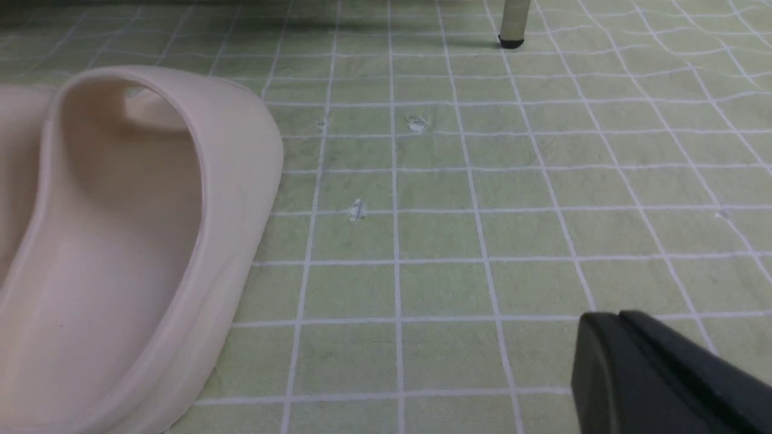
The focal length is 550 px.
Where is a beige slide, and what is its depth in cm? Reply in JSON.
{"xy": [161, 157], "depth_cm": 34.0}
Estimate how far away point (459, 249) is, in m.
0.312
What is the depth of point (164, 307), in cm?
26.5
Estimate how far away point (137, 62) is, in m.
0.463
